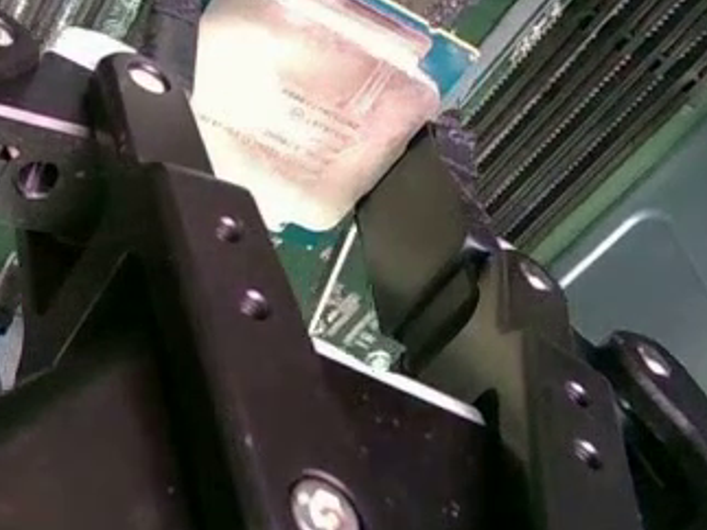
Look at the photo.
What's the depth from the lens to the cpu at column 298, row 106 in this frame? 144 mm
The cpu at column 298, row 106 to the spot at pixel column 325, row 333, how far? 126 mm
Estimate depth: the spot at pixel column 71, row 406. 67 mm
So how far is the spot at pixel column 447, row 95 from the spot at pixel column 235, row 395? 92 mm
